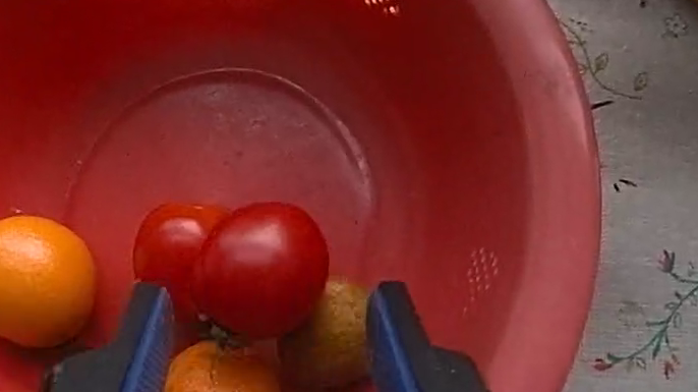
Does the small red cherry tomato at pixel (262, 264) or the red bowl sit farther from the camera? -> The red bowl, I'd say.
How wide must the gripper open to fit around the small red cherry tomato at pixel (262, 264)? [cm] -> Just about 2.7 cm.
